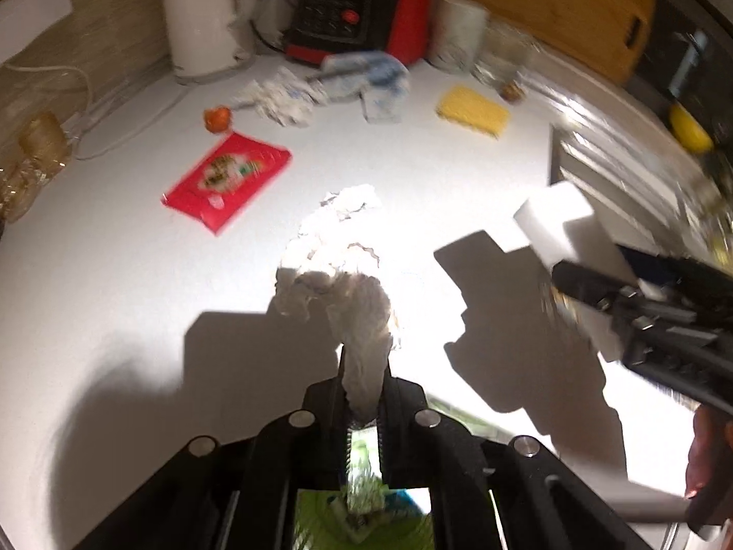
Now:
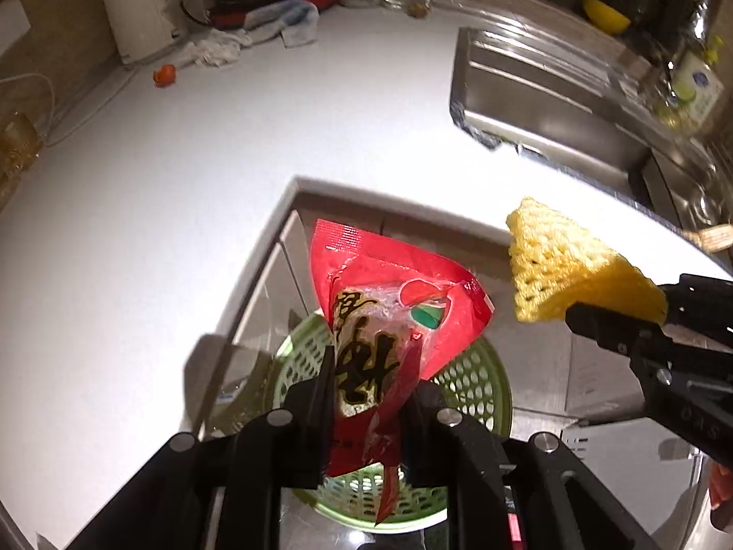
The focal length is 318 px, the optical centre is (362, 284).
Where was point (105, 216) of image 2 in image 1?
[133, 324]
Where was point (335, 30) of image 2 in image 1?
[423, 104]
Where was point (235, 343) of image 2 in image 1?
hidden
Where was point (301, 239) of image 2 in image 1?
hidden
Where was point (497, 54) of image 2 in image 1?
[584, 165]
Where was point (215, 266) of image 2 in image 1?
hidden
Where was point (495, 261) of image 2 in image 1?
hidden
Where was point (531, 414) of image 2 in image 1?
hidden
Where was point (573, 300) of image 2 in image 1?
moved
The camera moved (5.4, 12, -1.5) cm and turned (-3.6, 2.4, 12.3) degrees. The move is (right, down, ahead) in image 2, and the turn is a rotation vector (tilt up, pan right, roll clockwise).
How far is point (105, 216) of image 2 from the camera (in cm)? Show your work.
Match in image 1: (133, 324)
Lens distortion: too large to triangulate
Depth by eye: about 21.3 cm
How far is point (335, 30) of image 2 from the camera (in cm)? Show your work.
Match in image 1: (423, 104)
Lens distortion: too large to triangulate
Depth by eye: about 37.9 cm
